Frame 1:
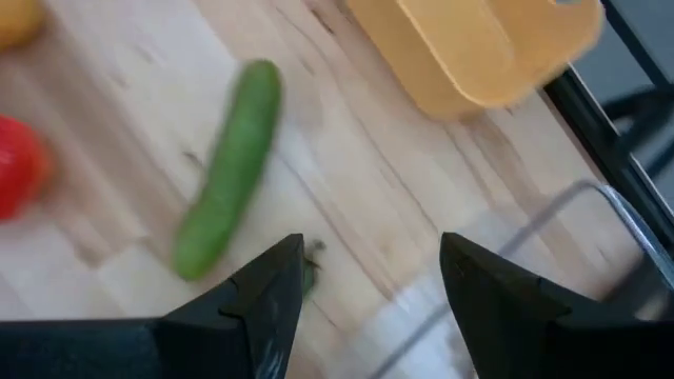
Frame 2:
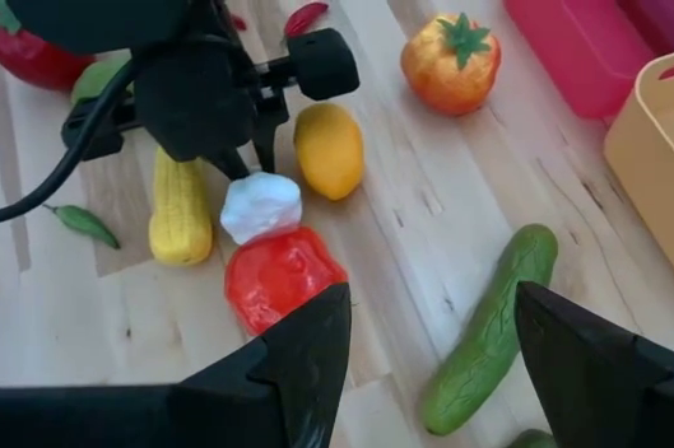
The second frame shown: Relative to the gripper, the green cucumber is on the right.
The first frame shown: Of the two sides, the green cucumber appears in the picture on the left.
